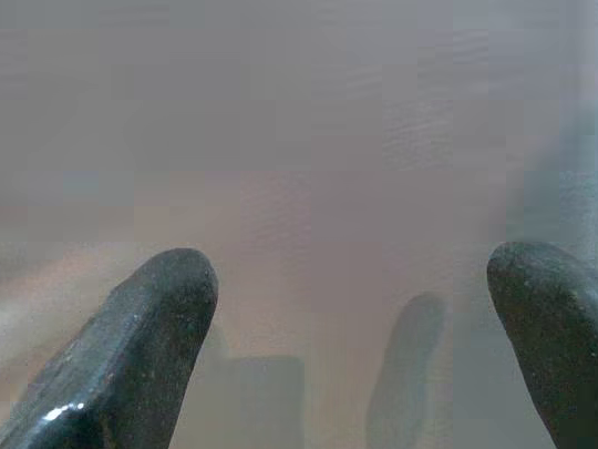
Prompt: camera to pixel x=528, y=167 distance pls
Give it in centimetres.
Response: Depth: 12.6cm.

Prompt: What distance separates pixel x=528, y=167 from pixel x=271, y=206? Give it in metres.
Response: I'd say 0.080m.

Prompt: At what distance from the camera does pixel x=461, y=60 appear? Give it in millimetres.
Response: That's 122mm.

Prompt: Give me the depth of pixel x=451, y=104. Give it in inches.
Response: That's 5.0in.

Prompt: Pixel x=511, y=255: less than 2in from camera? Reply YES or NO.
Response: NO

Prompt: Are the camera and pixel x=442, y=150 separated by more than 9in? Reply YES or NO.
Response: NO

